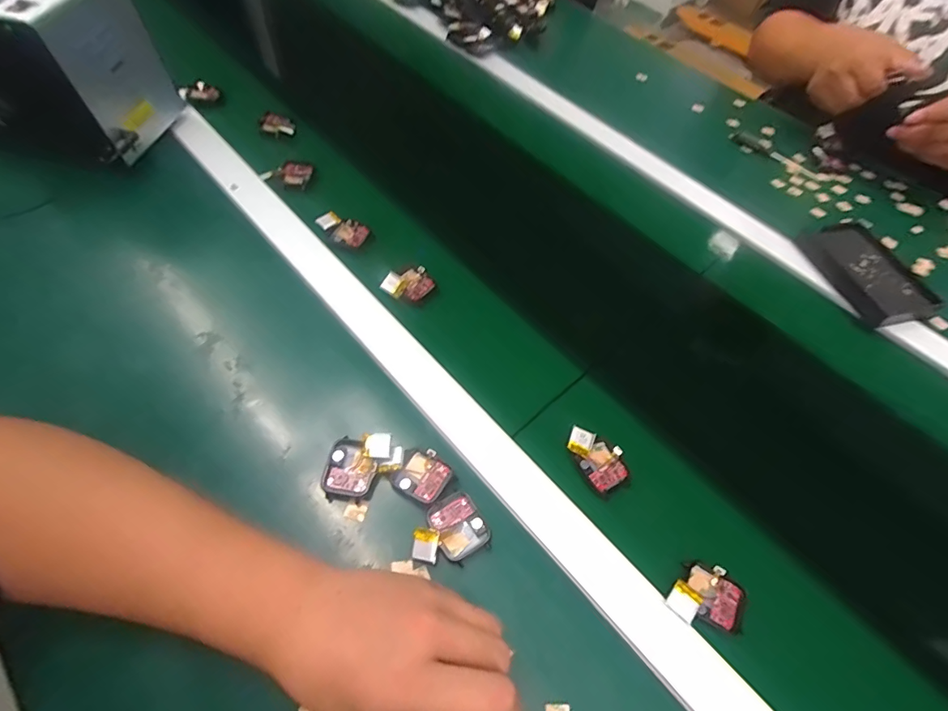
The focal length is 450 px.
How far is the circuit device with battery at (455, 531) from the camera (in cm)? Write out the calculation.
Edge pixels: (441, 499), (473, 554)
Physical size ≈ 4.5 cm
Size in the image = √((473 - 441)² + (554 - 499)²) = 64 px
Depth = focal length · physical size / size in the image = 450 · 4.5 / 64 = 31.6 cm
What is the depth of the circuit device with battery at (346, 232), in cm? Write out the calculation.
Edge pixels: (315, 220), (367, 239)
Physical size ≈ 5.8 cm
Size in the image = √((367 - 315)² + (239 - 220)²) = 55 px
Depth = focal length · physical size / size in the image = 450 · 5.8 / 55 = 47.5 cm
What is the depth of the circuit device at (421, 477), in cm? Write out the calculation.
Edge pixels: (435, 451), (405, 496)
Physical size ≈ 4.1 cm
Size in the image = √((435 - 405)² + (496 - 451)²) = 54 px
Depth = focal length · physical size / size in the image = 450 · 4.1 / 54 = 34.2 cm
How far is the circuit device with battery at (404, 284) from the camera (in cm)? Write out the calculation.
Edge pixels: (383, 291), (433, 280)
Physical size ≈ 5.1 cm
Size in the image = √((433 - 383)² + (291 - 280)²) = 51 px
Depth = focal length · physical size / size in the image = 450 · 5.1 / 51 = 45.0 cm
